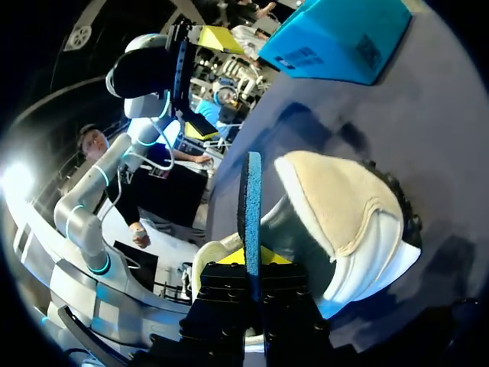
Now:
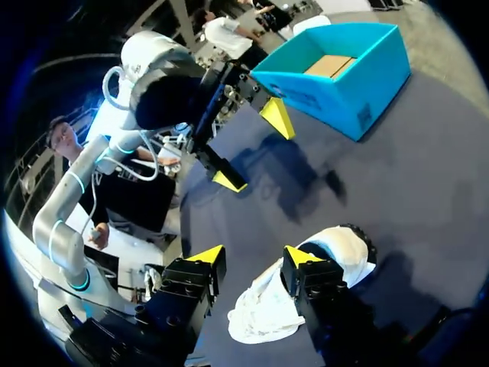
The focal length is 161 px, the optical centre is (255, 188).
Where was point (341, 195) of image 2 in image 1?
[361, 148]
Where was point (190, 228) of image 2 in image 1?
[213, 217]
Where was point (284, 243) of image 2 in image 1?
hidden
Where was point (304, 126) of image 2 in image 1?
[315, 90]
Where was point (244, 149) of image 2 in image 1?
[262, 130]
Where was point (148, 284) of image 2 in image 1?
[185, 282]
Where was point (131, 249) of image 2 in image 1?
[172, 249]
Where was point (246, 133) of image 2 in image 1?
[265, 115]
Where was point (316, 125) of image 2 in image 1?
[327, 85]
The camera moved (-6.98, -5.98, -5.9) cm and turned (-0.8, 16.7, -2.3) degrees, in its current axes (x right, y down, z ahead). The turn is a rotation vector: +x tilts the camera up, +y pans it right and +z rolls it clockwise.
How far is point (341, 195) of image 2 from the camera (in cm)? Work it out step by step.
Match in image 1: (361, 148)
Lens distortion: too large to triangulate
Depth by eye ≈ 25.0 cm
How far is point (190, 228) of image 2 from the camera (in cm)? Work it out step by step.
Match in image 1: (213, 217)
Lens distortion: too large to triangulate
Depth by eye ≈ 57.1 cm
